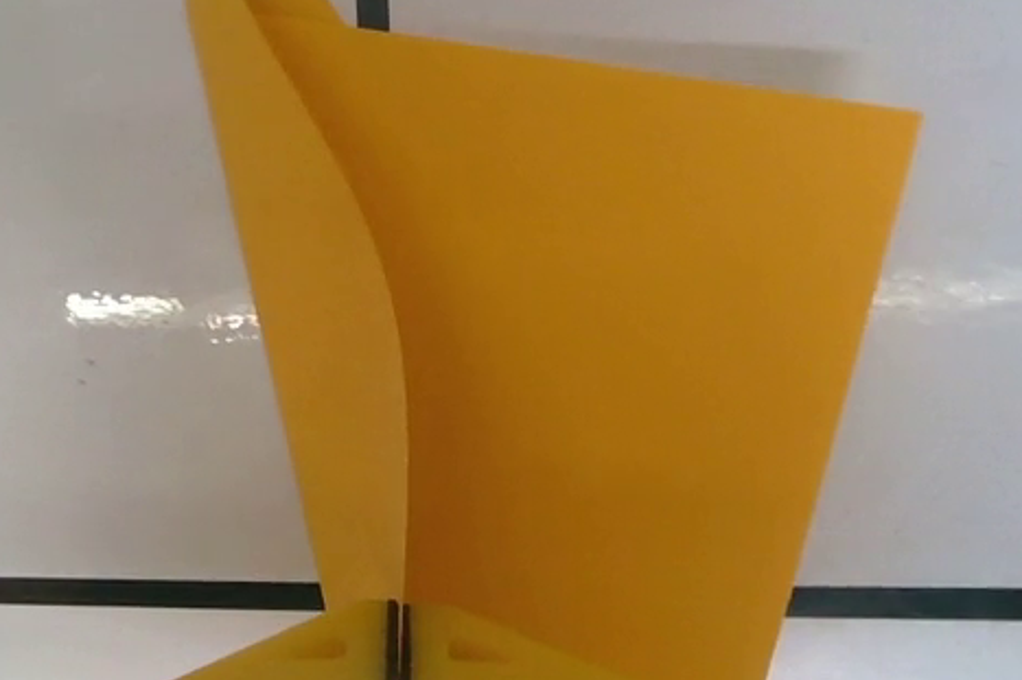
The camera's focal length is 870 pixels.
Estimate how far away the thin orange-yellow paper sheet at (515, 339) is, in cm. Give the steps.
True span ≈ 7.2 cm
Edges: (252, 272), (835, 422)
Span in pixels = sqrt((835 - 252)^2 + (422 - 272)^2) = 602 px
Distance = focal length * true span / span in pixels = 870 * 7.2 / 602 = 10.4 cm
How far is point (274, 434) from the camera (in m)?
0.112
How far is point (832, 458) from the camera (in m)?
0.102
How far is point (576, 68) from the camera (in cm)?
9.9
